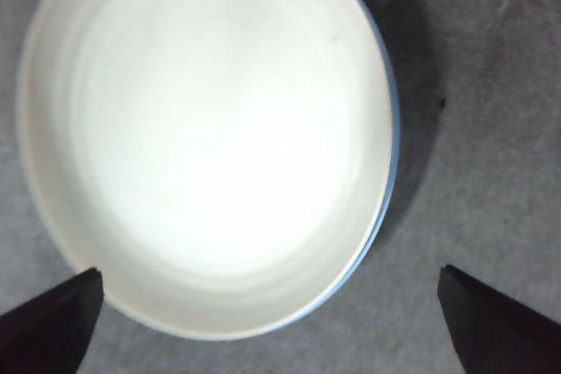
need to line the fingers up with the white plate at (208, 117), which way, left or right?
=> left
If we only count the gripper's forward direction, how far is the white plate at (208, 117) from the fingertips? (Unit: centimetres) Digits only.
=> 13.4
